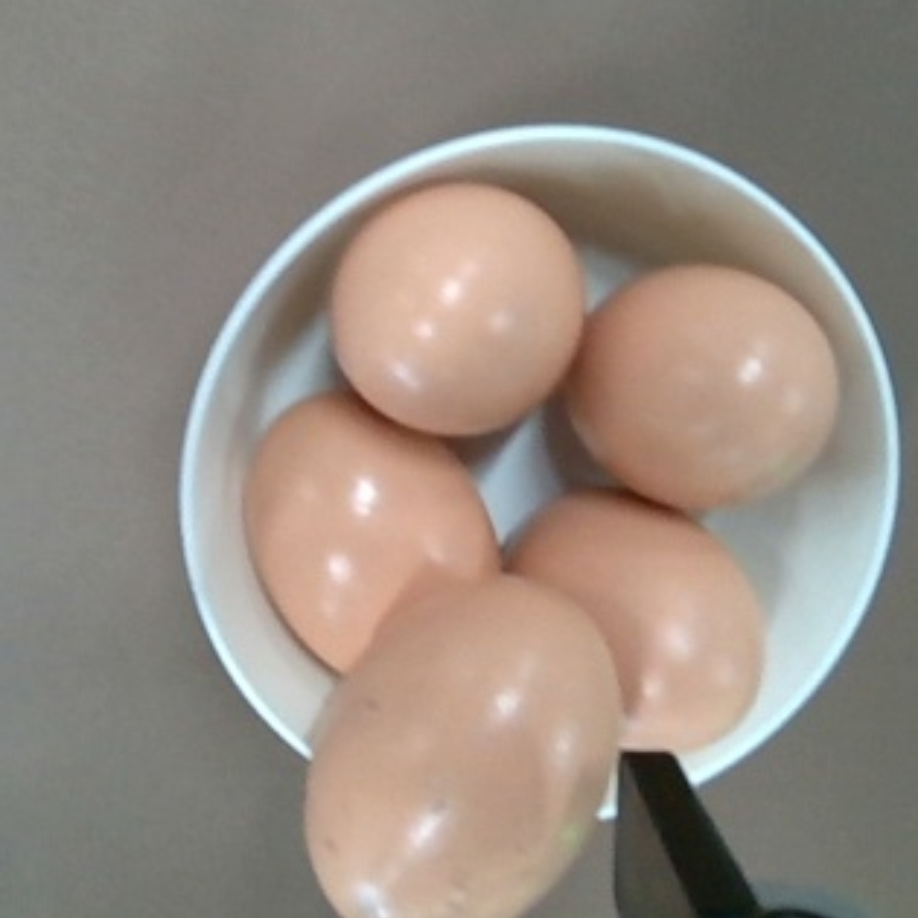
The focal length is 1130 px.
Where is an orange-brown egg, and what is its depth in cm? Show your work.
Position in the image: (365, 505)
Edges: (259, 578), (450, 450)
Apparent size = √((450 − 259)² + (578 − 450)²) = 230 px
True size ≈ 3.9 cm
Depth = focal length × true size / apparent size = 1130 × 3.9 / 230 = 19.2 cm
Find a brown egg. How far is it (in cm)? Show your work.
Position in the image: (467, 738)
Edges: (348, 677), (575, 850)
Apparent size = √((575 − 348)² + (850 − 677)²) = 285 px
True size ≈ 4.3 cm
Depth = focal length × true size / apparent size = 1130 × 4.3 / 285 = 17.0 cm
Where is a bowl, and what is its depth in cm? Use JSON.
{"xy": [636, 199], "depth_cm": 19.1}
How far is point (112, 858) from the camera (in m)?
0.239
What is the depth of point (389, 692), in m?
0.172
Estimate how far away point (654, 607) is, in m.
0.185
